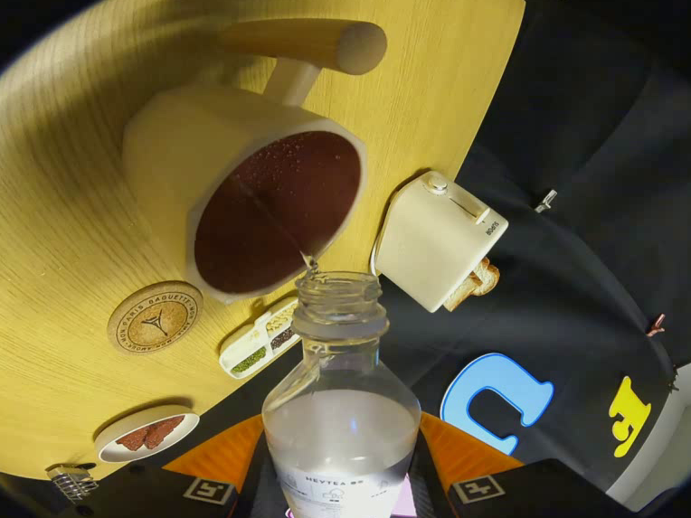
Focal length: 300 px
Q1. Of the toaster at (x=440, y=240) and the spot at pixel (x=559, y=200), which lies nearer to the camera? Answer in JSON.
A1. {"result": "toaster at (x=440, y=240)"}

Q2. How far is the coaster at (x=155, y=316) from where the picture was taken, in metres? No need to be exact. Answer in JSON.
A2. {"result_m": 0.20}

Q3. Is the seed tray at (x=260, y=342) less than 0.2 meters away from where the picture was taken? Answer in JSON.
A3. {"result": false}

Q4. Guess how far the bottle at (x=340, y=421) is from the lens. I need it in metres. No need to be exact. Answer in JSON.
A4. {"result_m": 0.08}

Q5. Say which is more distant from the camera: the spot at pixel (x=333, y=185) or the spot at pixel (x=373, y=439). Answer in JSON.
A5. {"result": "spot at pixel (x=333, y=185)"}

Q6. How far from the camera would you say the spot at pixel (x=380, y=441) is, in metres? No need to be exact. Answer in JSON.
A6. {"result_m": 0.08}

